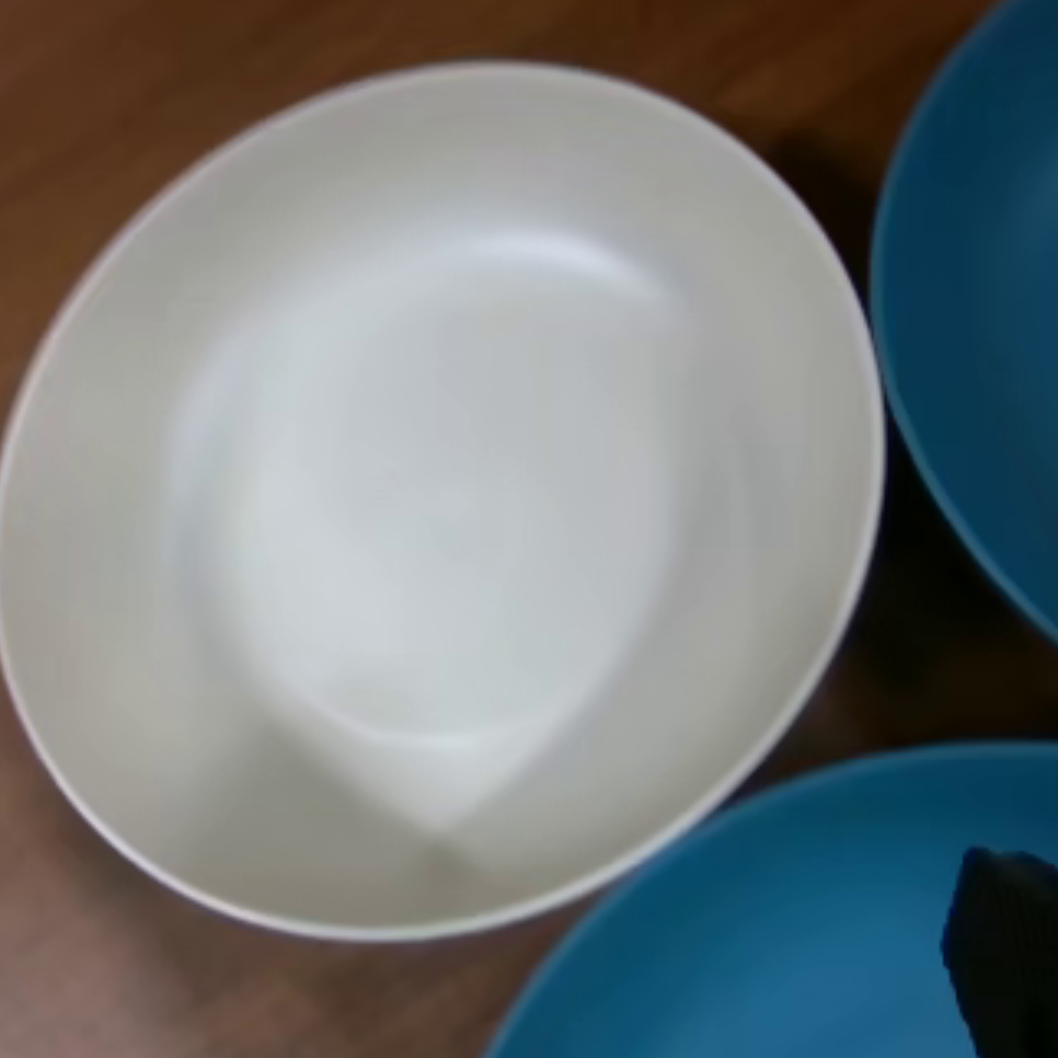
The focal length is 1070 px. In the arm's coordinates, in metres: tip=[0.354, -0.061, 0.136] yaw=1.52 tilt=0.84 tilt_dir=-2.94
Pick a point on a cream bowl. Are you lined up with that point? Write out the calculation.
Cream bowl: at (428, 478)
Going straight down, the gripper lands at: (619, 913)
Error right in the image ≈ -0.053 m
Error up in the image ≈ 0.107 m
Image right, in the arm's axes = (cos(yaw), sin(yaw)) = (cos(1.52), sin(1.52)) = (0.051, 0.999)
Image up, in the arm's axes = (-sin(yaw), cos(yaw)) = (-0.999, 0.051)
Move = error right · image right + error up · image up = -0.053 · (0.051, 0.999) + 0.107 · (-0.999, 0.051) = (-0.110, -0.047) m
Target = tip + move = (0.354, -0.061) + (-0.110, -0.047) = (0.244, -0.108) m
Distance to move = √((-0.110)² + (-0.047)²) = 0.120 m
Lined up (within 0.02 m)? 0.120 ≥ 0.02, so no
